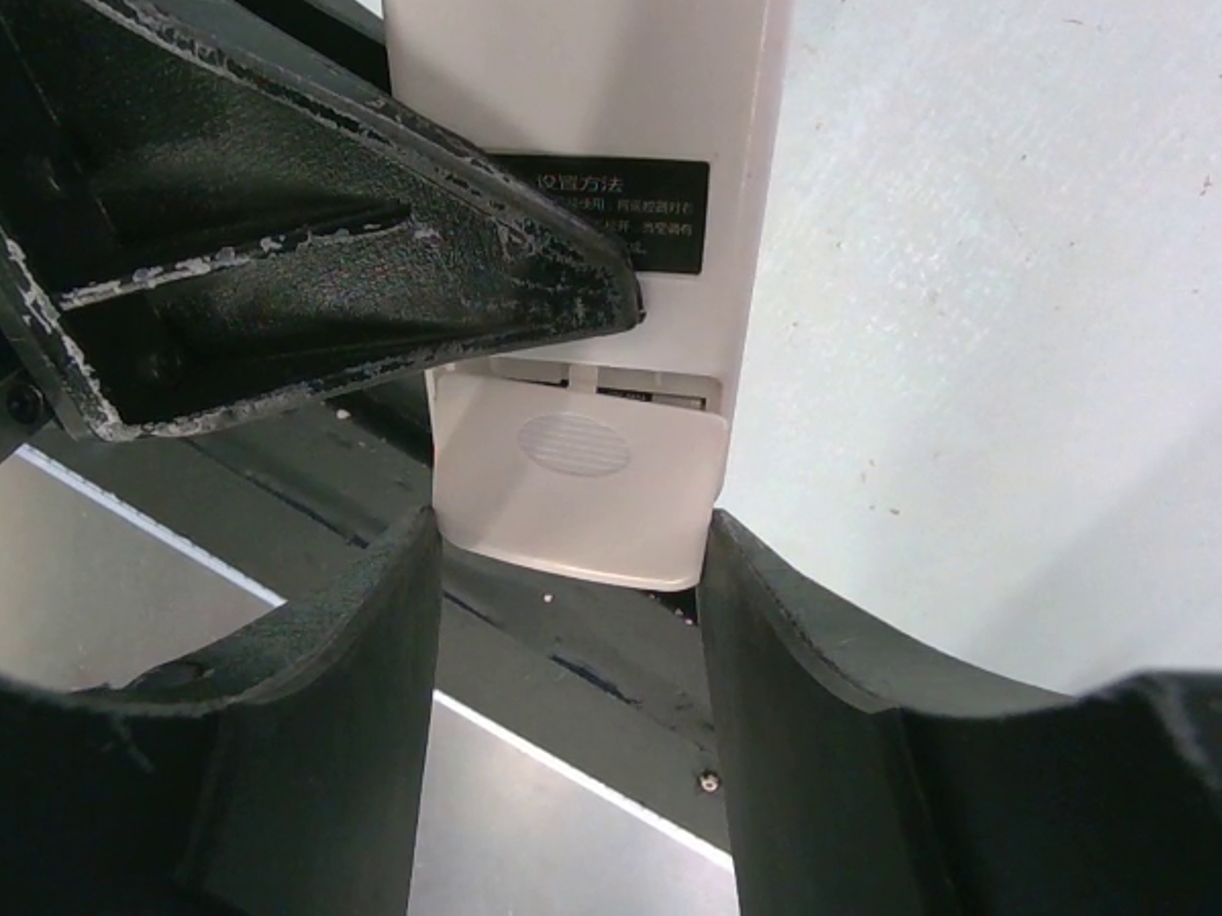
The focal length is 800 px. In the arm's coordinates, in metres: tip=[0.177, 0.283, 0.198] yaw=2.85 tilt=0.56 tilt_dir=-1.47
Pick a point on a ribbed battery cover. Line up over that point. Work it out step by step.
Ribbed battery cover: at (574, 458)
Going straight down, the gripper lands at: (571, 521)
Gap right in the image ≈ 0.003 m
Gap up in the image ≈ 0.018 m
Image right, in the arm's axes = (cos(yaw), sin(yaw)) = (cos(2.85), sin(2.85)) = (-0.958, 0.287)
Image up, in the arm's axes = (-sin(yaw), cos(yaw)) = (-0.287, -0.958)
Move = gap right × image right + gap up × image up = 0.003 × (-0.958, 0.287) + 0.018 × (-0.287, -0.958) = (-0.008, -0.016) m
Goal = tip + move = (0.177, 0.283) + (-0.008, -0.016) = (0.169, 0.267) m
Length of the move = √((-0.008)² + (-0.016)²) = 0.018 m
Lined up already (within 0.02 m)? 0.018 < 0.02, so yes
